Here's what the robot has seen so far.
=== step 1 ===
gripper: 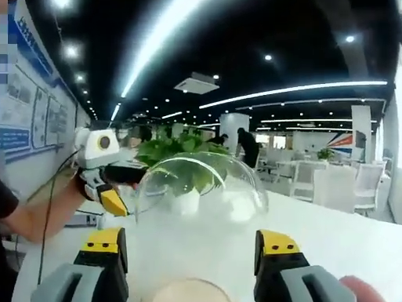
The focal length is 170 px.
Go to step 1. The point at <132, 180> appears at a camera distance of 0.3 m.
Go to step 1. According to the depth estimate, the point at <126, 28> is 1.9 m from the camera.
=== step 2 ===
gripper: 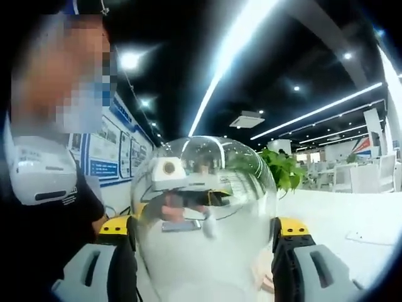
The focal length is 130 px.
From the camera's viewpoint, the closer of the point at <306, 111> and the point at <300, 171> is the point at <300, 171>.
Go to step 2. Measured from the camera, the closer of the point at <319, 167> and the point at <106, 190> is the point at <106, 190>.
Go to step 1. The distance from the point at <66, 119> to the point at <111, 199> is 5.2 m.
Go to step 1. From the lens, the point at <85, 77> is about 3.3 m away.
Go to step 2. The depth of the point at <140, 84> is 2.4 m.
